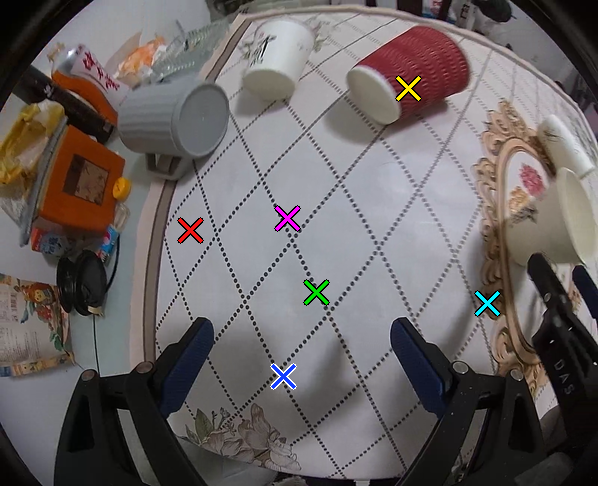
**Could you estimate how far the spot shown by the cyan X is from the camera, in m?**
0.147 m

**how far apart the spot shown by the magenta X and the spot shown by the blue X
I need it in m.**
0.129 m

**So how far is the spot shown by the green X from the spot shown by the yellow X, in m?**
0.183 m

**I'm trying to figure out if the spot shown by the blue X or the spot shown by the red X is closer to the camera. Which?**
The spot shown by the blue X

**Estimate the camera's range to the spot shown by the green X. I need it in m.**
0.172 m

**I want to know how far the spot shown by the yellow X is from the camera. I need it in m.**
0.134 m

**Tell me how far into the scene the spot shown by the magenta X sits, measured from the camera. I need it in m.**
0.184 m

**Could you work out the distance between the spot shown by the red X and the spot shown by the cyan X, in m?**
0.279 m

